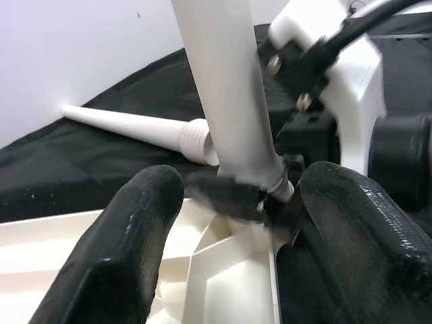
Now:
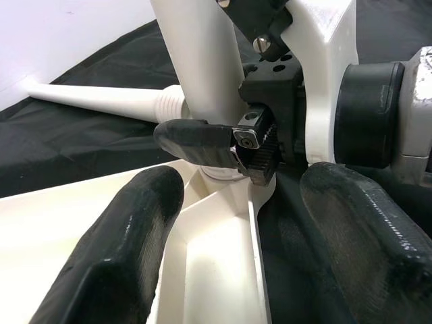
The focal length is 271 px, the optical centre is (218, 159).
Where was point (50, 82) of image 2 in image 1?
[84, 104]
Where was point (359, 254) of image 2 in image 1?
on the gripper
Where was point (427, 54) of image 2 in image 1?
out of view
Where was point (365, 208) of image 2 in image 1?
on the gripper
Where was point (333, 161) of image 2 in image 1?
hidden
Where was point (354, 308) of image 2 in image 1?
on the gripper
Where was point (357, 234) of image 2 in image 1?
on the gripper
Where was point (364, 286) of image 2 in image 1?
on the gripper
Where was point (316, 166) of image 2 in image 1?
on the gripper
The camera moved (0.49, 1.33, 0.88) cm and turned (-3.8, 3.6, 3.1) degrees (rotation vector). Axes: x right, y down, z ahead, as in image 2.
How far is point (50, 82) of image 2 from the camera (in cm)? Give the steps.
Match in image 1: (84, 104)
Lens distortion: small
With the camera's turn undone = (84, 104) rotated by (3.8, -3.6, -3.1) degrees = (56, 91)
Disparity in y = 91 - 82 = 9 px, too small to triangulate
Estimated depth ≈ 45.6 cm
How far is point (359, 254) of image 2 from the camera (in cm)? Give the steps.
Match in image 1: it moves with the camera, so can't triangulate
Estimated depth ≈ 6.8 cm
